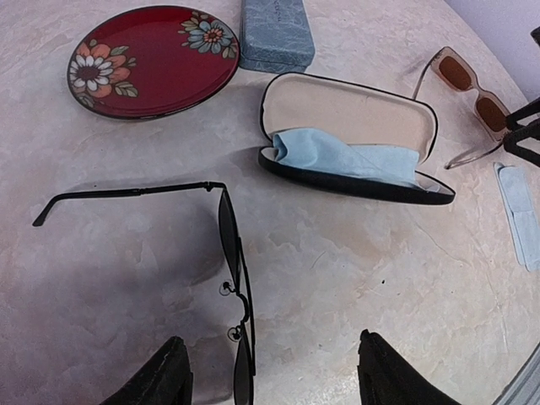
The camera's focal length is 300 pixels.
> What 3D move, in the hand's own frame, puts the fingertips on the pale blue cloth located at <305, 148>, in m? A rough figure will do.
That's 0.02 m right, 0.03 m up and 0.15 m forward.
> how far to the blue-grey case located at <276, 41> from the fingertips
(Unit: m) A rough figure will do.
Around 0.24 m to the blue-grey case located at <276, 41>.
